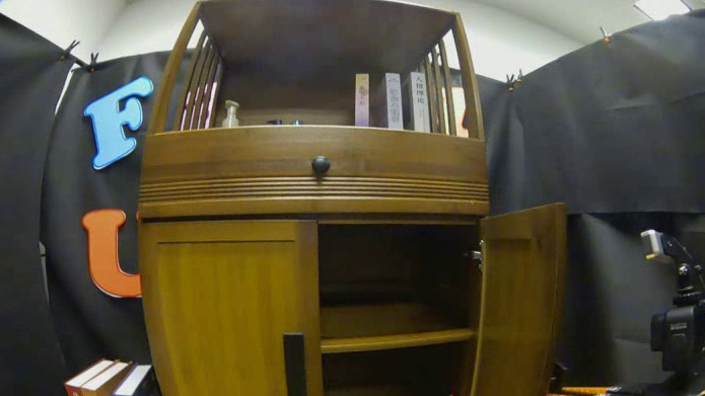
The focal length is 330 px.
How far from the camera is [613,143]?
2.412ft

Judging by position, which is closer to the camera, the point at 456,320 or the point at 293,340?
the point at 293,340

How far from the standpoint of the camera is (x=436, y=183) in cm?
47.5

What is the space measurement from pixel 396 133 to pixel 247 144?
0.217m

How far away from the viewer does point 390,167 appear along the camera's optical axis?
468 mm

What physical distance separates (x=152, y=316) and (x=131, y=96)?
87.2 cm

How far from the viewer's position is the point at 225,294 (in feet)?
1.323

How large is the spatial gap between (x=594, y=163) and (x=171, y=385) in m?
1.218

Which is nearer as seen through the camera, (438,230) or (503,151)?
(438,230)

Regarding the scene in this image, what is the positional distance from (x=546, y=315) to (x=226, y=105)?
818 millimetres

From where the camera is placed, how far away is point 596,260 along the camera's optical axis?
774mm

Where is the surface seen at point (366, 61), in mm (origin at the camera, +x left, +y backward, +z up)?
(-33, -794, 417)

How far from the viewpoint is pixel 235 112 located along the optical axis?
0.776m

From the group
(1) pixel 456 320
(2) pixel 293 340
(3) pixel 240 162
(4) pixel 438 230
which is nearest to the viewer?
(2) pixel 293 340

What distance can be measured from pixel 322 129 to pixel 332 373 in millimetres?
714

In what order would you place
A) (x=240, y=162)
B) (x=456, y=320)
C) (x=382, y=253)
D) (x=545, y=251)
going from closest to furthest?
(x=545, y=251)
(x=240, y=162)
(x=456, y=320)
(x=382, y=253)

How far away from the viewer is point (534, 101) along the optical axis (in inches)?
43.01

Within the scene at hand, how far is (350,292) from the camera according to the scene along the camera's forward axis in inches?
31.00

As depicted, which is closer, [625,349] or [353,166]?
[353,166]

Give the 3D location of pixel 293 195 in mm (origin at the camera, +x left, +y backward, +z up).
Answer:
(80, -438, 5)

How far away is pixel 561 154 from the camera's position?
0.957 m

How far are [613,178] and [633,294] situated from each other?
38.7 cm

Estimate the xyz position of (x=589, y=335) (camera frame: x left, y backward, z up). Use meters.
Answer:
(-0.753, -0.729, -0.445)
